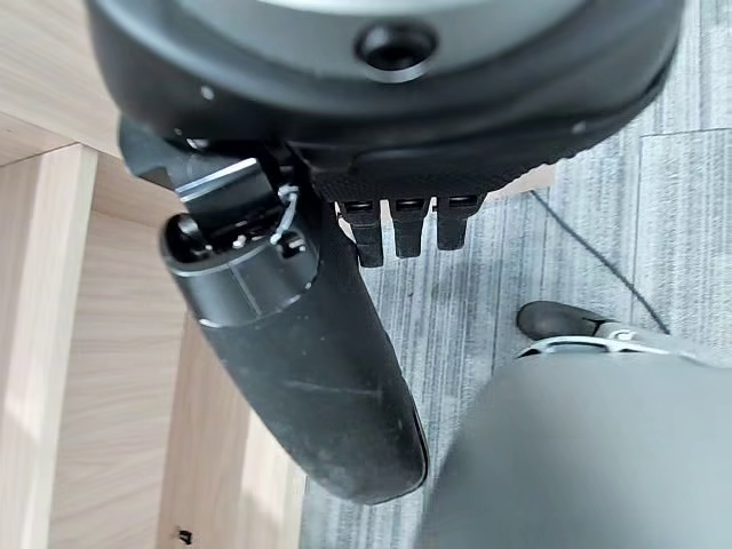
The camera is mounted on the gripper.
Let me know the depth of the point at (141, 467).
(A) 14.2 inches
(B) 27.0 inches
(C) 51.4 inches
B
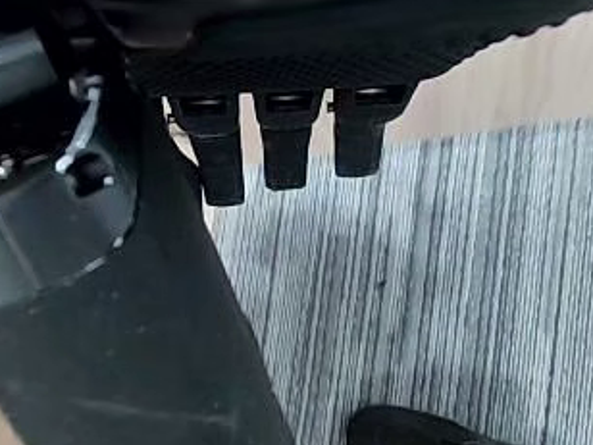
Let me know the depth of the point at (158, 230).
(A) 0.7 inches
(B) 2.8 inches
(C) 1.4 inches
B
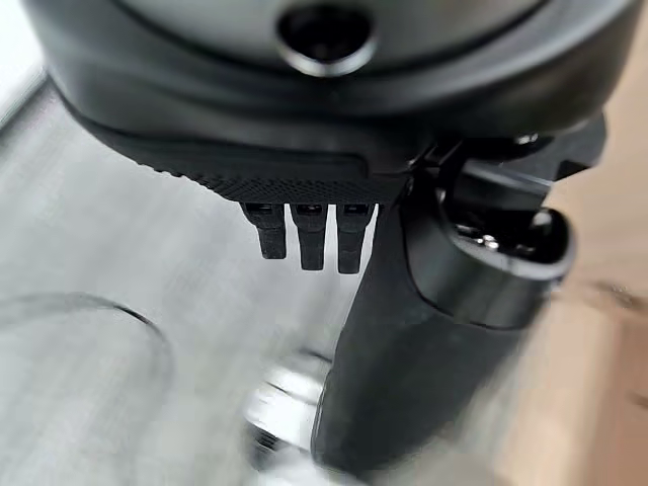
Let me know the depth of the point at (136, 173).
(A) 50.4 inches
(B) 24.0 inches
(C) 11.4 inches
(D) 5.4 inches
B
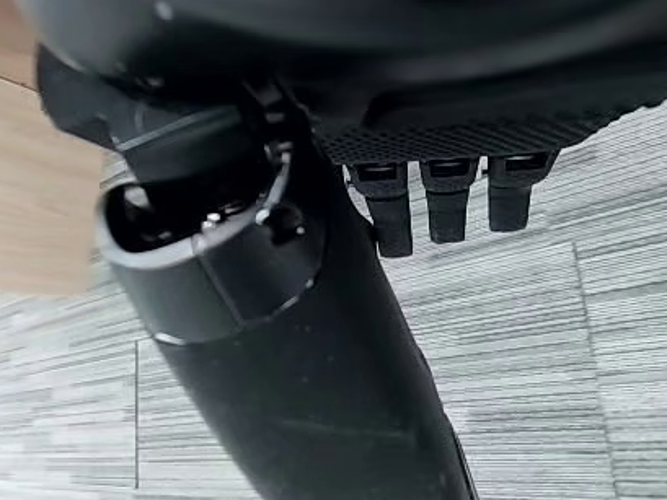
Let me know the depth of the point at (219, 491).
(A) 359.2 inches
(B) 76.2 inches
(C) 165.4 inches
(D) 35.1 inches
D
